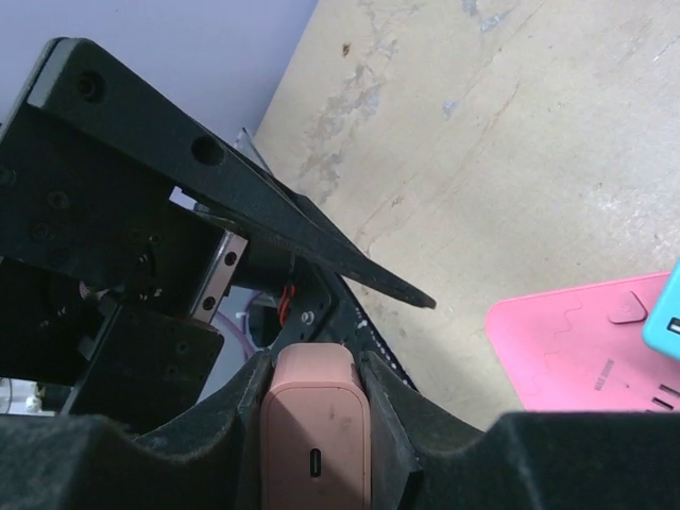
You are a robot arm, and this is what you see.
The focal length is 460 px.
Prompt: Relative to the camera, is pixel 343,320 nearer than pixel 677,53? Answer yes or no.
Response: No.

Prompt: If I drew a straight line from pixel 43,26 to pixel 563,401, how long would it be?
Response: 25.5 inches.

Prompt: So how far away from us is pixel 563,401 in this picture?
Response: 8.9 inches.

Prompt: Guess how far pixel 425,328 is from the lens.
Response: 14.0 inches.

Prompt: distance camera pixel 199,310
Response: 7.2 inches.

